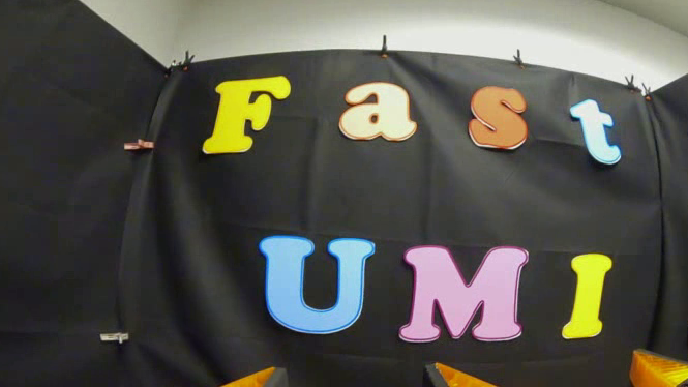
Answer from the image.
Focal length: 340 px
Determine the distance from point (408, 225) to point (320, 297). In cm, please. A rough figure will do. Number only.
34
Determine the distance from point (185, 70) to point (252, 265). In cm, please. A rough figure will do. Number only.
99
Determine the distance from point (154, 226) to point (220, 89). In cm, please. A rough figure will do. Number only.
62
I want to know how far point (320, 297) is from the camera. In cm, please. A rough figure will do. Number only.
89
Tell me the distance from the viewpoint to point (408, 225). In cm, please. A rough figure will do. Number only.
92
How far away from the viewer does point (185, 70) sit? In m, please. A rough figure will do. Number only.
1.23
